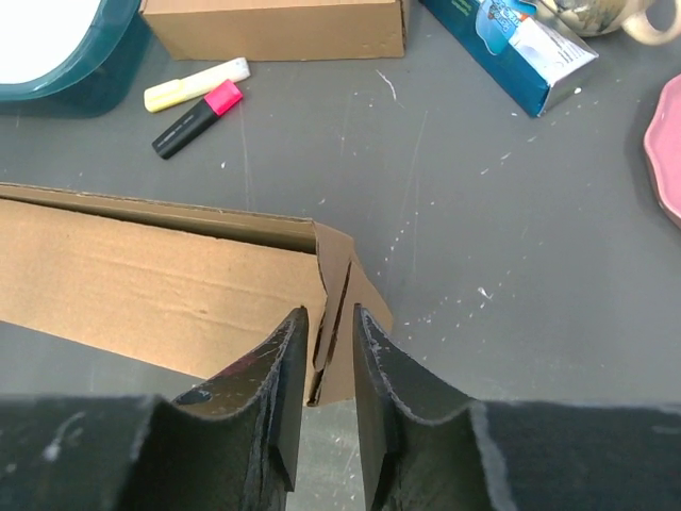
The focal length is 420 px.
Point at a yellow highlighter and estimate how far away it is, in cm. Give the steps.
Pixel: (178, 91)
Endpoints: (144, 102), (247, 66)
Size in pixels = sqrt((247 - 144)^2 + (102 - 66)^2) = 109 px
Real size: about 11.7 cm
Depth = focal length * real size / size in pixels = 420 * 11.7 / 109 = 45.1 cm
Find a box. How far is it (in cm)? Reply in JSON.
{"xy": [195, 29], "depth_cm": 41.6}
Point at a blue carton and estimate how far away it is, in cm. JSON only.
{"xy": [535, 58], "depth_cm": 33.4}
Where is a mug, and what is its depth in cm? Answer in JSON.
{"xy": [590, 18], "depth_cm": 33.3}
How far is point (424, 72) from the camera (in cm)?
39.8
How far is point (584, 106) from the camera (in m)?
0.357
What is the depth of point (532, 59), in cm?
33.5
